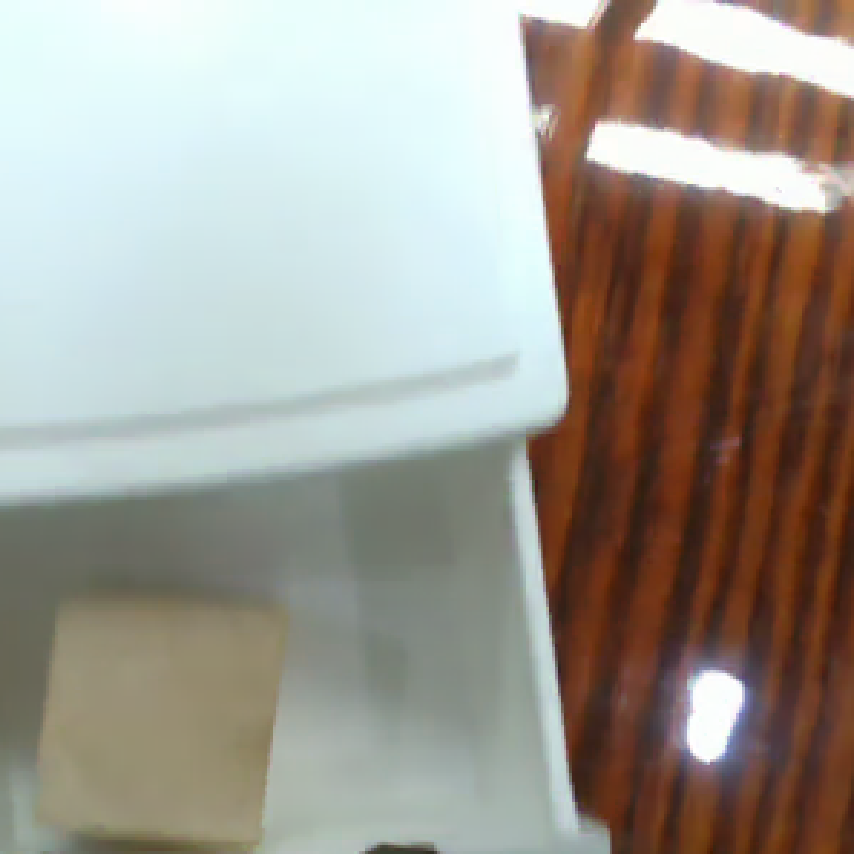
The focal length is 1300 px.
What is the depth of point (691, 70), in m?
0.49
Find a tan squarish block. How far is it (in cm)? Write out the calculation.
Pixel: (165, 665)
Edge pixels: (145, 842), (174, 596)
Span in pixels = √((174 - 145)² + (842 - 596)²) = 248 px
Actual span ≈ 5.9 cm
Depth = focal length · actual span / span in pixels = 1300 · 5.9 / 248 = 30.9 cm
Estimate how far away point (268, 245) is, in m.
0.29
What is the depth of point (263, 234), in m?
0.29
